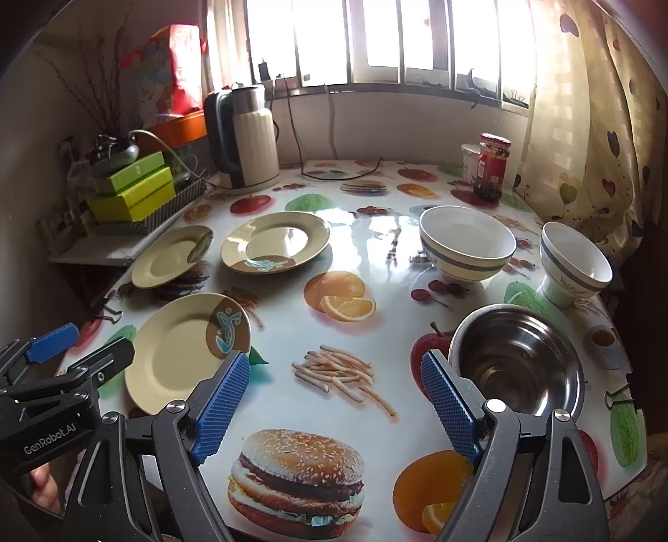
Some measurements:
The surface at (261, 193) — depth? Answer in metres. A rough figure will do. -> 0.51 metres, roughly.
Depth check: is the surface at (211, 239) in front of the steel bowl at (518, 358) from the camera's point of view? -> No.
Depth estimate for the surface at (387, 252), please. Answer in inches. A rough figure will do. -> 13 inches or so.
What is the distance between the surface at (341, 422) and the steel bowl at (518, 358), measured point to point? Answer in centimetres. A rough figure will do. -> Approximately 17 centimetres.
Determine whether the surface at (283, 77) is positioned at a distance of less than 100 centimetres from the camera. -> Yes.
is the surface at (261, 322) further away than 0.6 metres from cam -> No.
